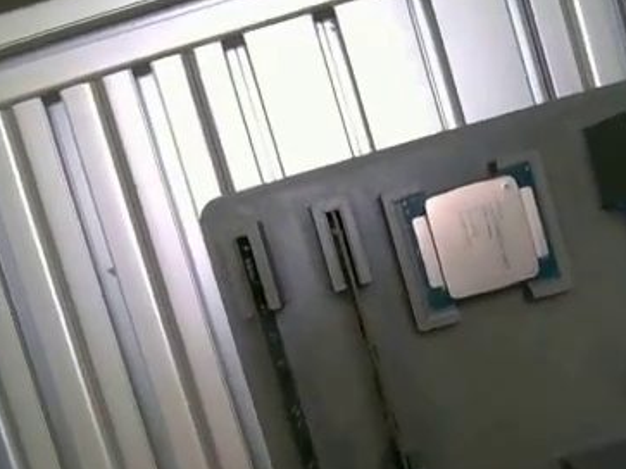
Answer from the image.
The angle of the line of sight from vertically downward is 3°.
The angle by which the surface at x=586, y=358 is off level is 0°.
